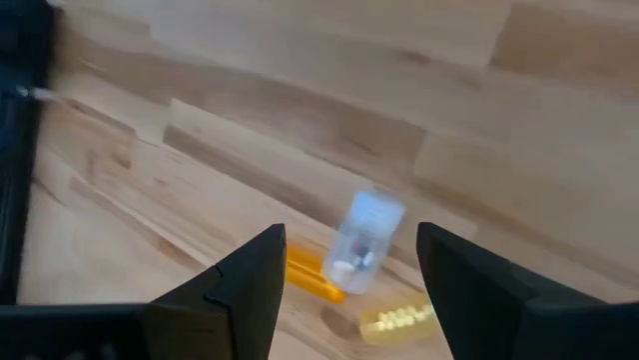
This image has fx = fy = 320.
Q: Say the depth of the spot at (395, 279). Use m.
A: 0.218 m
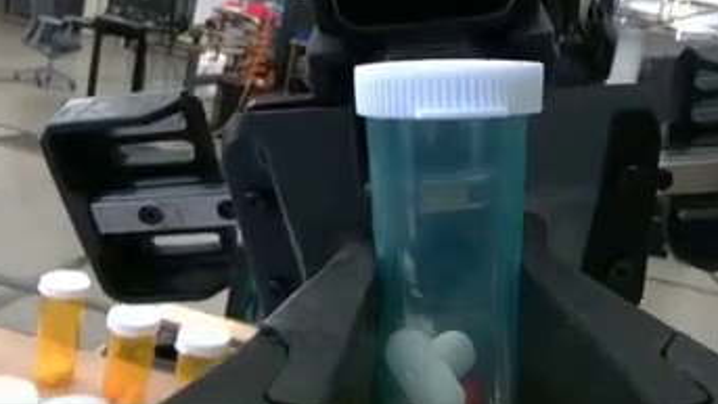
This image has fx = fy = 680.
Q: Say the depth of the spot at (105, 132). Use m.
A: 0.192 m
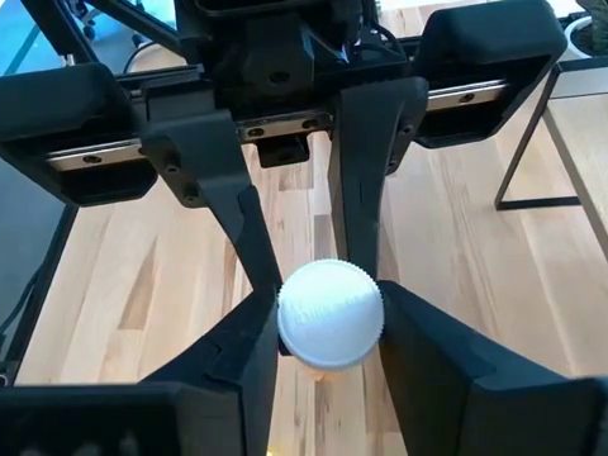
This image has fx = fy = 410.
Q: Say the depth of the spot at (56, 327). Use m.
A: 0.442 m
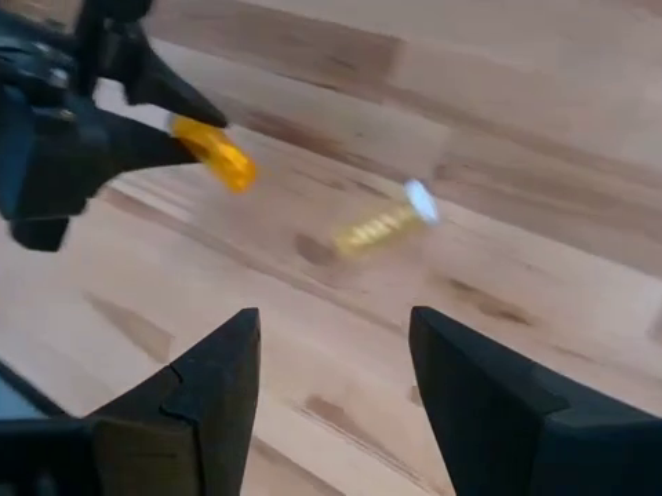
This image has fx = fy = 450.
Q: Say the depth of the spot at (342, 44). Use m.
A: 0.306 m
